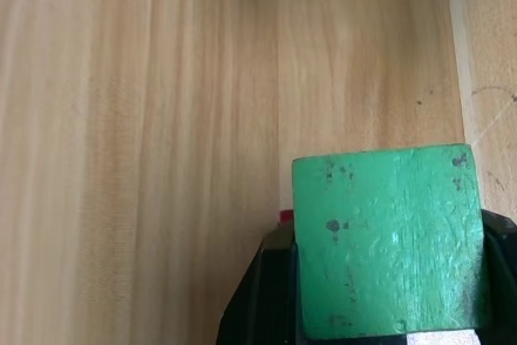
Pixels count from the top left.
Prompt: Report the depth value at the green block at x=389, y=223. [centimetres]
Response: 10.2 centimetres

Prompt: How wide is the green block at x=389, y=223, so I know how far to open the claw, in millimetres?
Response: 40 millimetres

